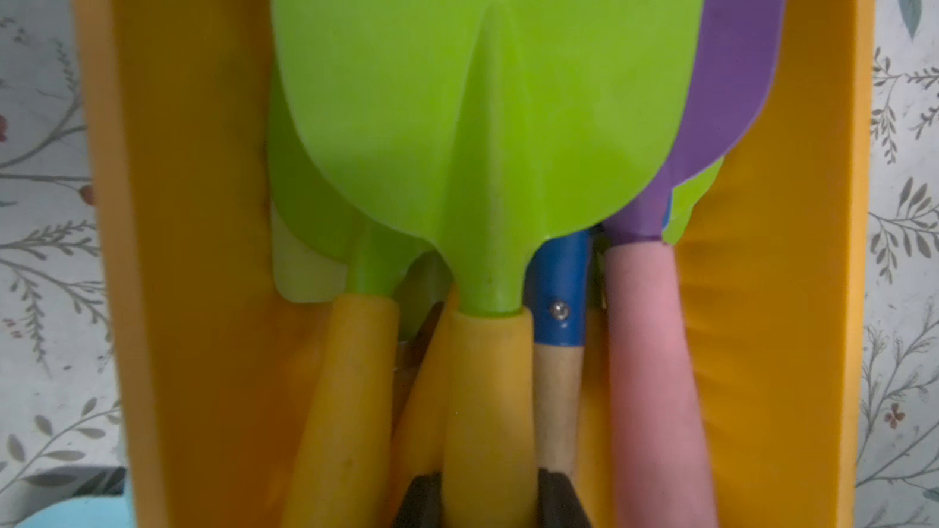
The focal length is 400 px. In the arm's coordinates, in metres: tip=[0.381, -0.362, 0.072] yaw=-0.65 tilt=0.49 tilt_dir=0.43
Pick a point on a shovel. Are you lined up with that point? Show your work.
Shovel: pixel (489, 98)
Going straight down, the gripper lands at: (483, 493)
Error right in the image ~ -0.003 m
Error up in the image ~ 0.080 m
Image right, in the arm's axes = (cos(yaw), sin(yaw)) = (cos(-0.65), sin(-0.65)) = (0.796, -0.605)
Image up, in the arm's axes = (-sin(yaw), cos(yaw)) = (0.605, 0.796)
Move = error right * image right + error up * image up = -0.003 * (0.796, -0.605) + 0.080 * (0.605, 0.796) = (0.046, 0.065) m
Goal = tip + move = (0.381, -0.362) + (0.046, 0.065) = (0.427, -0.297) m
Distance to move = sqrt(0.046**2 + 0.065**2) = 0.080 m
Lined up (within 0.02 m)? 0.080 >= 0.02, so no
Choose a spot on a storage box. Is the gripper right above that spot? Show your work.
Storage box: pixel (174, 282)
Going straight down, the gripper lands at: (483, 493)
Error right in the image ~ -0.062 m
Error up in the image ~ 0.050 m
Image right, in the arm's axes = (cos(yaw), sin(yaw)) = (cos(-0.65), sin(-0.65)) = (0.796, -0.605)
Image up, in the arm's axes = (-sin(yaw), cos(yaw)) = (0.605, 0.796)
Move = error right * image right + error up * image up = -0.062 * (0.796, -0.605) + 0.050 * (0.605, 0.796) = (-0.019, 0.077) m
Goal = tip + move = (0.381, -0.362) + (-0.019, 0.077) = (0.362, -0.285) m
Distance to move = sqrt((-0.019)**2 + 0.077**2) = 0.079 m
Lined up (within 0.02 m)? 0.079 >= 0.02, so no
